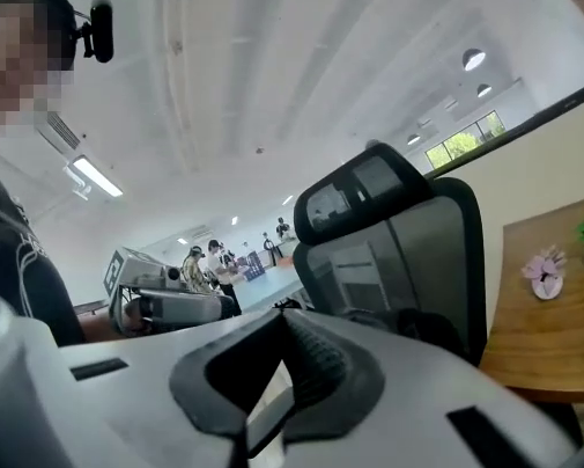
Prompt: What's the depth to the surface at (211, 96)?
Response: around 6.8 feet

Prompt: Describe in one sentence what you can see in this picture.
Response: Beyond black gripper fingers over a pale surface, a black mesh office chair stands in a bright white room, with a person holding a device on the left, more people in the background, and pink flowers on a wooden surface to the right.

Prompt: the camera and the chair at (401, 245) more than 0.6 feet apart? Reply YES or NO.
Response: YES

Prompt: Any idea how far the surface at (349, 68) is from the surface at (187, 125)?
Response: around 10.5 feet

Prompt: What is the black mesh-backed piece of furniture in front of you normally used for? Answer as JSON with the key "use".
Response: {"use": "sitting on, usually while working at a desk"}

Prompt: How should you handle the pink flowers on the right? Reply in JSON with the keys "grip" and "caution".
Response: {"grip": "gentle, holding the base rather than the petals", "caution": "avoid crushing the petals or tipping it over"}

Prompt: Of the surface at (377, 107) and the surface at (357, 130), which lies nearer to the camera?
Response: the surface at (377, 107)

